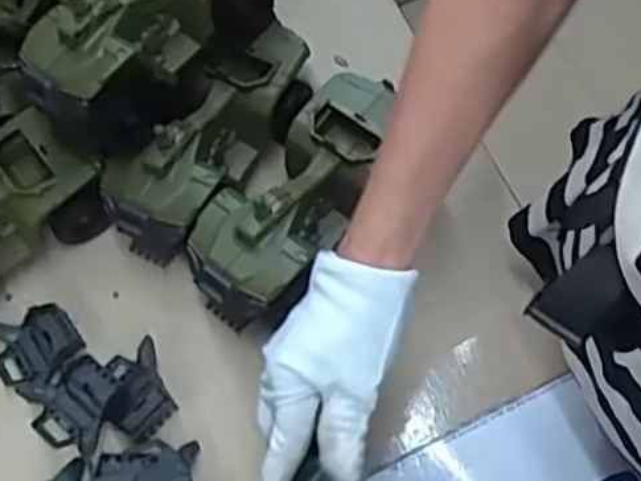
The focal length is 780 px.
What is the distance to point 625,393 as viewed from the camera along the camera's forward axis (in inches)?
14.76

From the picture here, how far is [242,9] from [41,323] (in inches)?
10.20

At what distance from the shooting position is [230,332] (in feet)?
1.787

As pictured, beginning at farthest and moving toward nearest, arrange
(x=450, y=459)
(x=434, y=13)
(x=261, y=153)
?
(x=261, y=153), (x=450, y=459), (x=434, y=13)

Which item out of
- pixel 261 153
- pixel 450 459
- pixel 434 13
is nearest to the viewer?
pixel 434 13

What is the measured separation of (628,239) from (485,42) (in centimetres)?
13.3

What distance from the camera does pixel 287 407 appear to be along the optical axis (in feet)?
1.390

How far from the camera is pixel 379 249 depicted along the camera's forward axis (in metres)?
0.418

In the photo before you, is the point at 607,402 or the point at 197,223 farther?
the point at 197,223

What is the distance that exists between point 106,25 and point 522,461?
38.1cm

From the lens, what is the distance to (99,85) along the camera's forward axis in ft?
1.606

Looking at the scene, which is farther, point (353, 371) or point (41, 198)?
point (41, 198)

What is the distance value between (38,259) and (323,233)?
0.677ft

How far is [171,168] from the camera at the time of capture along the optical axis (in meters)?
0.534

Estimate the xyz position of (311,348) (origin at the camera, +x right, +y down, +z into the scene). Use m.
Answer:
(-0.004, 0.057, 0.415)

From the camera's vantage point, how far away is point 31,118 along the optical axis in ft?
1.864

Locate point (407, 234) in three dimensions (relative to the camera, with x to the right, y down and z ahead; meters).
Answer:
(0.047, -0.003, 0.415)

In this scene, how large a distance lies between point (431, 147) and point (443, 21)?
63mm

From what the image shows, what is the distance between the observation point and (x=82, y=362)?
534mm

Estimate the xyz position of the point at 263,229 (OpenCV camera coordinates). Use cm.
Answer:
(-3.5, -0.7, 50.1)

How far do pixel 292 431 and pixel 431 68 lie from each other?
0.205m

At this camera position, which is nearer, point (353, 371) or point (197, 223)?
point (353, 371)

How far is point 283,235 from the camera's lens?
0.505m
